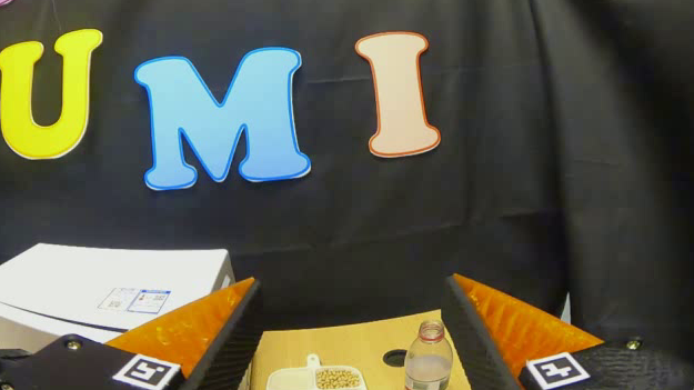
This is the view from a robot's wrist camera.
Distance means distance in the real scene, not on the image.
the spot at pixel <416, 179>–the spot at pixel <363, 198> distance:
4.9 inches
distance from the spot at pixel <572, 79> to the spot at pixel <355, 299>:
27.4 inches
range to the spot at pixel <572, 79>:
22.6 inches
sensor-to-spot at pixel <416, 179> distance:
29.4 inches
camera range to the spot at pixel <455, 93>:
28.5 inches
